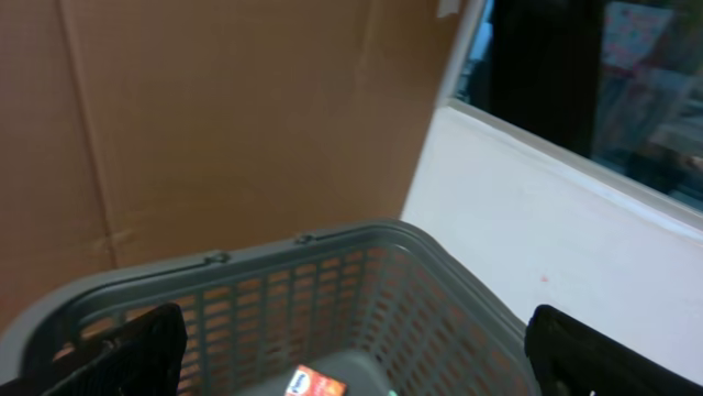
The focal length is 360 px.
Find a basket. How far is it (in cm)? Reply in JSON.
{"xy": [353, 301], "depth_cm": 53.2}
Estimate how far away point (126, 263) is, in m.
0.53
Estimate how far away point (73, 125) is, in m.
0.40
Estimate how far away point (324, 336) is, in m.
0.54
